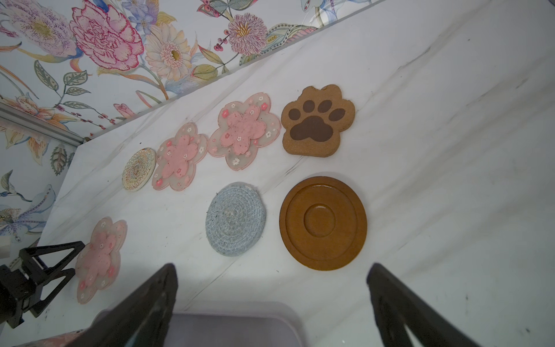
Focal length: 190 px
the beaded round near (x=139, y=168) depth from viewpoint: 46.2 cm
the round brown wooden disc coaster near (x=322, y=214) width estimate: 10.8 cm
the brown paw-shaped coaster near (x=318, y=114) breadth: 11.4 cm
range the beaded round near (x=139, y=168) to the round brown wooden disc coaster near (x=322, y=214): 43.6 cm
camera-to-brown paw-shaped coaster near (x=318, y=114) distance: 30.8 cm
